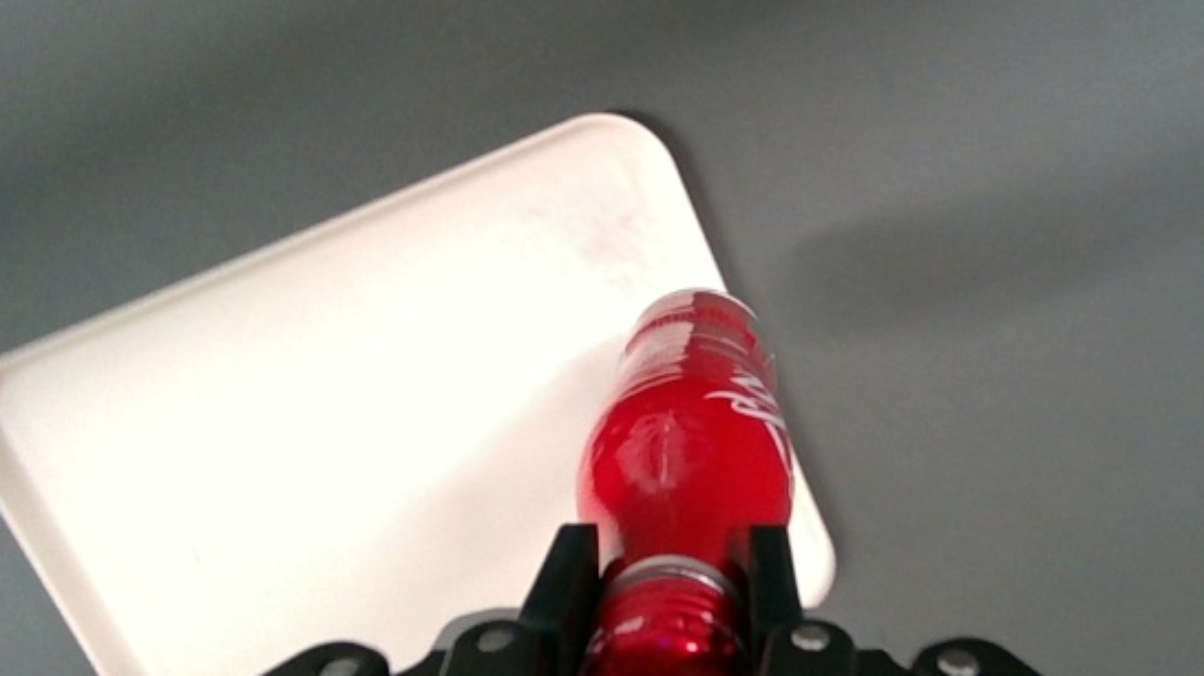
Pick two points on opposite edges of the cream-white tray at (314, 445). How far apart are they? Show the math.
True size ≈ 20.2 cm
Edge pixels: (296, 237), (453, 616)
Size in the image = √((453 - 296)² + (616 - 237)²) = 410 px
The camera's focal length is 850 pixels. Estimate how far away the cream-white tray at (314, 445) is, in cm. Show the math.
Distance = focal length · true size / size in the image = 850 · 20.2 / 410 = 41.9 cm
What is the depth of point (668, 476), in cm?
16.7
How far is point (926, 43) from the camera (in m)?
0.376
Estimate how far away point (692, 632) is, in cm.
12.8
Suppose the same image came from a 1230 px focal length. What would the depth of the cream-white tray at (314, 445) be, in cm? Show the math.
Distance = focal length · true size / size in the image = 1230 · 20.2 / 410 = 60.6 cm
